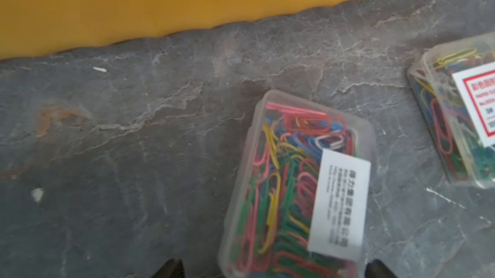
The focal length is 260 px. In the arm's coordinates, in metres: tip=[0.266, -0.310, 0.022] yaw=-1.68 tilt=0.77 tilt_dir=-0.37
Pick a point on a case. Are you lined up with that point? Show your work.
Case: at (291, 196)
Going straight down, the gripper lands at: (275, 267)
Gap right in the image ≈ 0.004 m
Gap up in the image ≈ 0.024 m
Image right, in the arm's axes = (cos(yaw), sin(yaw)) = (cos(-1.68), sin(-1.68)) = (-0.109, -0.994)
Image up, in the arm's axes = (-sin(yaw), cos(yaw)) = (0.994, -0.109)
Move = gap right · image right + gap up · image up = 0.004 · (-0.109, -0.994) + 0.024 · (0.994, -0.109) = (0.023, -0.007) m
Goal = tip + move = (0.266, -0.310) + (0.023, -0.007) = (0.289, -0.317) m
Distance to move = √(0.023² + (-0.007)²) = 0.024 m
Lined up (within 0.02 m)? 0.024 ≥ 0.02, so no
